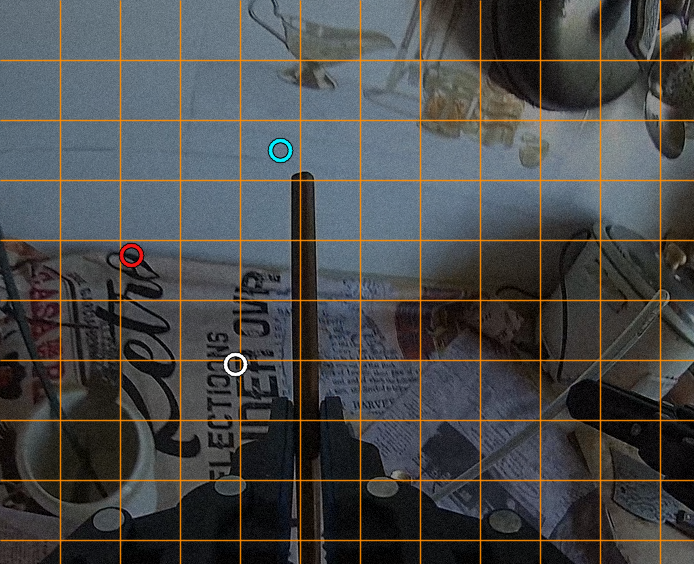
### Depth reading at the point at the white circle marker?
About 38.0 centimetres.

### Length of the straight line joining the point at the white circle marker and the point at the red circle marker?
About 15.3 centimetres.

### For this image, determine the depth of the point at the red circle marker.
About 35.2 centimetres.

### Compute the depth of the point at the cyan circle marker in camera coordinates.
About 36.0 centimetres.

